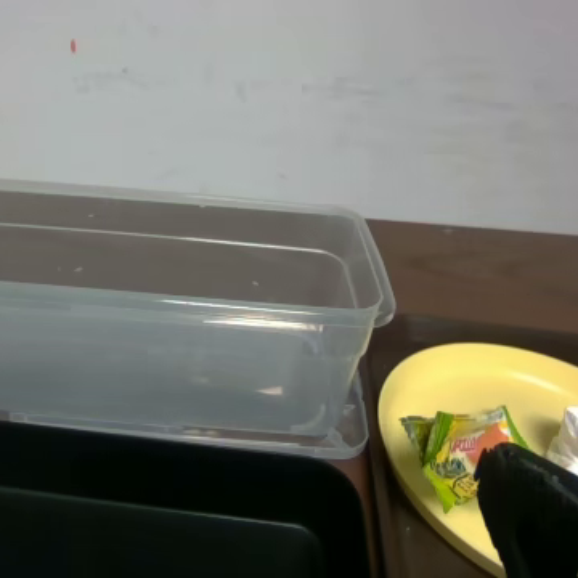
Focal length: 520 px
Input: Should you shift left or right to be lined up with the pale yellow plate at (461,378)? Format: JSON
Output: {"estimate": "right"}
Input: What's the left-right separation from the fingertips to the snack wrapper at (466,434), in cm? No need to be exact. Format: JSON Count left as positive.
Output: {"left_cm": -13}
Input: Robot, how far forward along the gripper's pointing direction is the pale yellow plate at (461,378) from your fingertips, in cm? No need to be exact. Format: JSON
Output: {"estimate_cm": 23}
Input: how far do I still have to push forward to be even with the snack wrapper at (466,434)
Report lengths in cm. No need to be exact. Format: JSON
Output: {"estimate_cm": 15}
